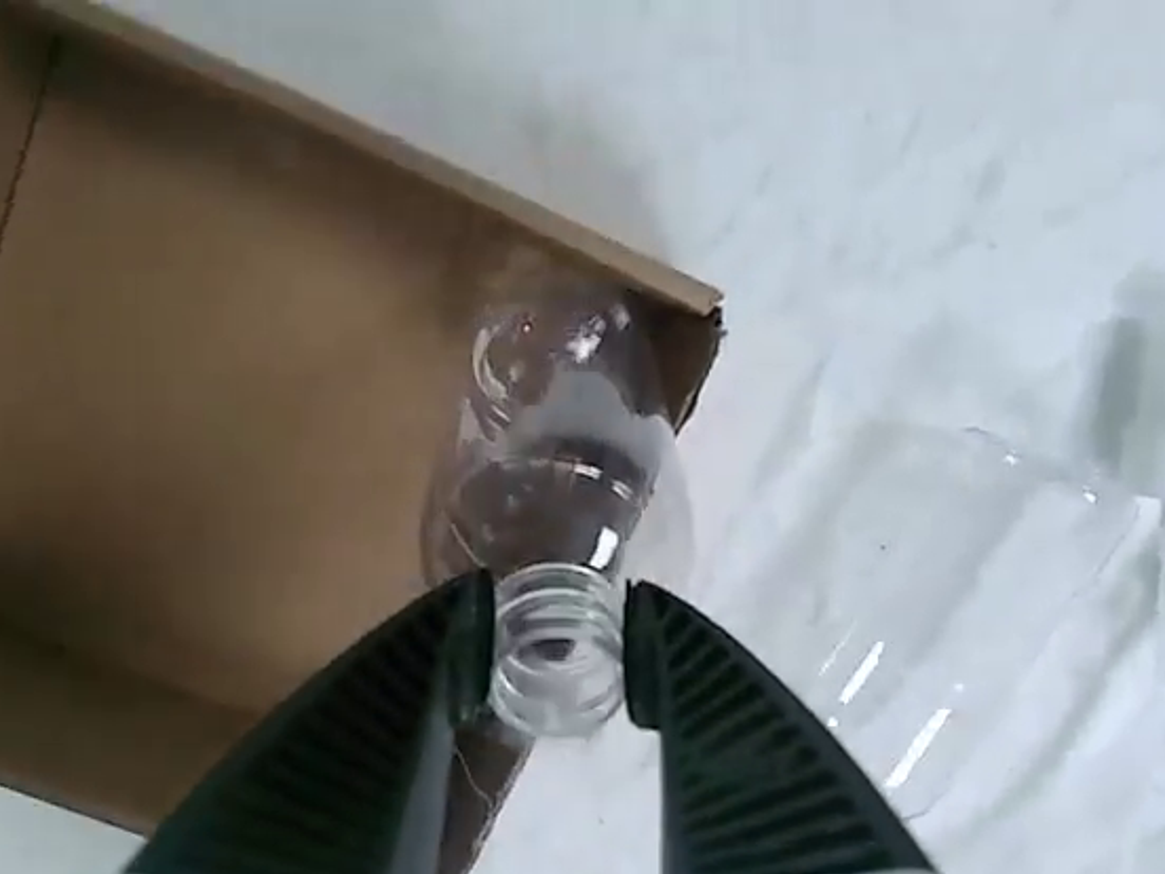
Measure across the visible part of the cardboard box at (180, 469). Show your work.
Physical size ≈ 15.2 cm
Edge pixels: (38, 794), (336, 113)
Size in pixels = √((336 − 38)² + (794 − 113)²) = 743 px
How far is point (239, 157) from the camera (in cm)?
21.7
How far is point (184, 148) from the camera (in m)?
0.217
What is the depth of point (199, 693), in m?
0.250
